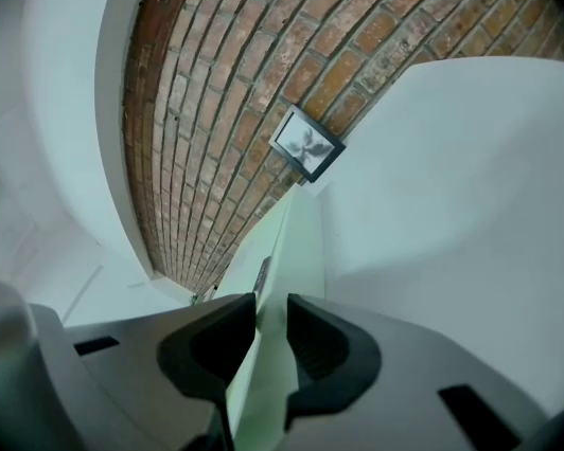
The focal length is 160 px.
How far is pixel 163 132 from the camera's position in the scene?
40.7 centimetres

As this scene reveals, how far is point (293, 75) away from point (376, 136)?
222mm

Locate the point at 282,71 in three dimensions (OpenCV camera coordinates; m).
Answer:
(0.005, -0.326, 0.256)

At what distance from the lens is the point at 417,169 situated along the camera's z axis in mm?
116

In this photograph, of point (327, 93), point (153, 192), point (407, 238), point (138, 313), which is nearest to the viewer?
point (407, 238)

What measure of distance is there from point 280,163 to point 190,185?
372mm

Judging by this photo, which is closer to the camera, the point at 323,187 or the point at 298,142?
the point at 323,187

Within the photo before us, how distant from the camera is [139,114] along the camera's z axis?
0.364 metres

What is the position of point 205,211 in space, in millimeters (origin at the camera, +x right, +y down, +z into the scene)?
(-321, -58, 625)

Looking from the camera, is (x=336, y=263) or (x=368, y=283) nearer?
(x=368, y=283)

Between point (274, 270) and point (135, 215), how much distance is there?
1.135m

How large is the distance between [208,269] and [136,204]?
25.13 inches

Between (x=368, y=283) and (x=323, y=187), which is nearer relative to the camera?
(x=368, y=283)

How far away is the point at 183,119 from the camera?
0.367 meters

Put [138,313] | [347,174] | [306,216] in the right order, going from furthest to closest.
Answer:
1. [138,313]
2. [347,174]
3. [306,216]

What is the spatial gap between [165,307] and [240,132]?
7.092ft

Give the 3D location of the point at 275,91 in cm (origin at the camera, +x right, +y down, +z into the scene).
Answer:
(-1.2, -29.8, 29.1)

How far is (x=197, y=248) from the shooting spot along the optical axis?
0.879 meters

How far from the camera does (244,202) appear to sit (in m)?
0.544

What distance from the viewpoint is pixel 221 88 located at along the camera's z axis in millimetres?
298

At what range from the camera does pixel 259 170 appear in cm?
44.5

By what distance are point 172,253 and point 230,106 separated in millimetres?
1149

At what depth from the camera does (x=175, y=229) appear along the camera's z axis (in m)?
0.799
